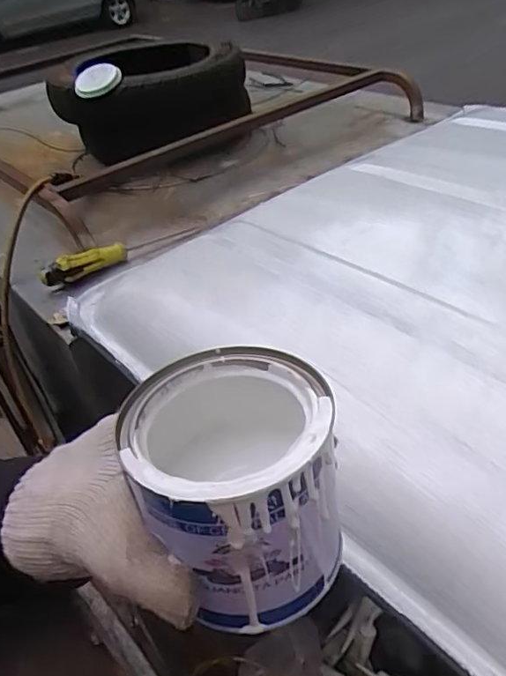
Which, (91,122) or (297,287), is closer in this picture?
(297,287)

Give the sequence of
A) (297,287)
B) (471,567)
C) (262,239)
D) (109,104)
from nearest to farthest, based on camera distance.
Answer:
(471,567)
(297,287)
(262,239)
(109,104)

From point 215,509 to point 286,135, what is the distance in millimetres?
958

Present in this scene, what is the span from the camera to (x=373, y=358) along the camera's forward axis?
438 mm

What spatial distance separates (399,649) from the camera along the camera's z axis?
4.166 feet

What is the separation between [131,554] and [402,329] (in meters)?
0.304

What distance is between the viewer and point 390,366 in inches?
16.77

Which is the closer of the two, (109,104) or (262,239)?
(262,239)

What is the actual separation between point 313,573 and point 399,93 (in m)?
1.117

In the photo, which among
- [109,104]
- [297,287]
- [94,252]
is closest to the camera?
[297,287]

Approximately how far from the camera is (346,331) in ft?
1.529

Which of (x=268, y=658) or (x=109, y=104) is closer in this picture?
(x=109, y=104)

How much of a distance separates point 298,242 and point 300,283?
0.246ft

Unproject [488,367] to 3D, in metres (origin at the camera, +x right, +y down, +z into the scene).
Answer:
(0.176, 0.022, 0.405)

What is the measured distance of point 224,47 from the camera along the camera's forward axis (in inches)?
37.83

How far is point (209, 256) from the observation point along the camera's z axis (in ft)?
1.941

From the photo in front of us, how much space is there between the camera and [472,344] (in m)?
0.425

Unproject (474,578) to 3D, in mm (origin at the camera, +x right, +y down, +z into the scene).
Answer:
(132, 143, 323)

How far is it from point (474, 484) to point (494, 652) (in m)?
0.093

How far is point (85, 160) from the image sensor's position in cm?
106.2

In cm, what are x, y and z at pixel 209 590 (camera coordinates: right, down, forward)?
(-1.8, 10.5, 22.8)

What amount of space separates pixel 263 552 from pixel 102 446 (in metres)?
0.097

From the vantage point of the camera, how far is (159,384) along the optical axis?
0.252 metres
